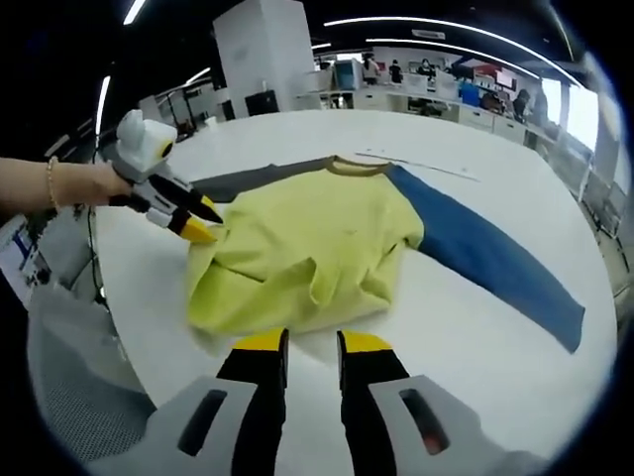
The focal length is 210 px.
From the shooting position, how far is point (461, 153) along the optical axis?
41.9cm

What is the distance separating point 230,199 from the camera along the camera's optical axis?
0.378 meters

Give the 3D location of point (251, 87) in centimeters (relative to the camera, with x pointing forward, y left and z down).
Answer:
(239.5, 89.7, -220.6)

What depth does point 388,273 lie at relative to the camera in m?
0.205

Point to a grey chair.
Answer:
(69, 337)

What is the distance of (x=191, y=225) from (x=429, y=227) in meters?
0.303

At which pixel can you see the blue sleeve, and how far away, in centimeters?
[485,253], 19.6 centimeters

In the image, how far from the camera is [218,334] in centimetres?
18.3

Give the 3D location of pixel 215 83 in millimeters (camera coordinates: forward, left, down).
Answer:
(2529, 1628, -2599)

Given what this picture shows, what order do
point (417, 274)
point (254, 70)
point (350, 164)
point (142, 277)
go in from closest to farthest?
1. point (417, 274)
2. point (142, 277)
3. point (350, 164)
4. point (254, 70)

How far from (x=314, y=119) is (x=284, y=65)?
233.0 centimetres

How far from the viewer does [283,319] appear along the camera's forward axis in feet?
0.613

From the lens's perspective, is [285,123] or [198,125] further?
[198,125]

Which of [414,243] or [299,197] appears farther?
[299,197]

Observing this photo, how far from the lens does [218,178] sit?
0.473m

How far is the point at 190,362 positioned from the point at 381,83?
5.202 metres

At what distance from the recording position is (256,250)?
26.0cm

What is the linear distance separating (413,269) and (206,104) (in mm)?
6549

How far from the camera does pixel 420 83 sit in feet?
4.942
